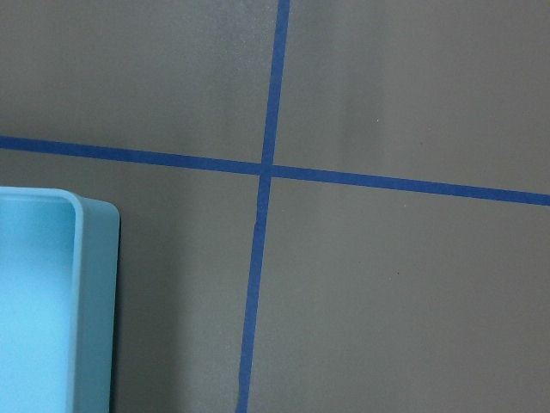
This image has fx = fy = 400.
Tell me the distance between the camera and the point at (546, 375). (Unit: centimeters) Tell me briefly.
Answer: 37.0 centimeters, roughly.
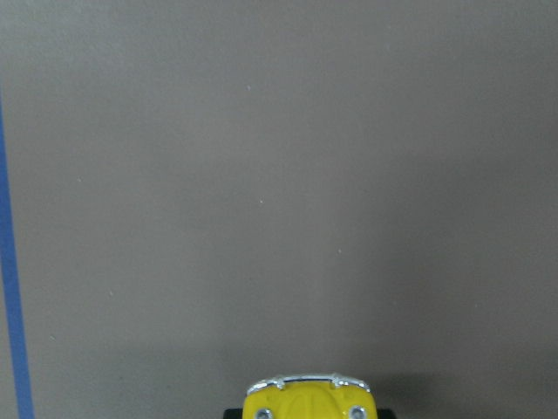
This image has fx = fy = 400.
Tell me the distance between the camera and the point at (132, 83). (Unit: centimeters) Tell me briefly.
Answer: 21.3 centimeters, roughly.
